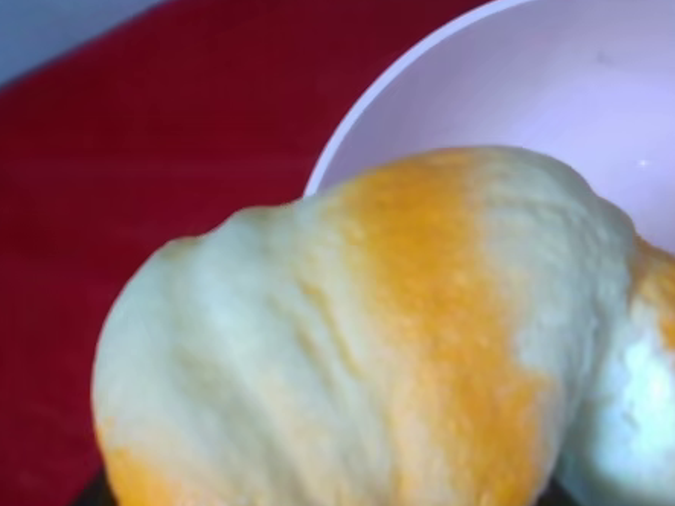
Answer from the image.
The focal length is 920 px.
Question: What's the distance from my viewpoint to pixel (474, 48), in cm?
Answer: Around 24.7 cm.

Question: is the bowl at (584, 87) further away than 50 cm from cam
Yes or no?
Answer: no

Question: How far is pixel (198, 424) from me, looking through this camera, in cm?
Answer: About 9.1 cm from the camera.

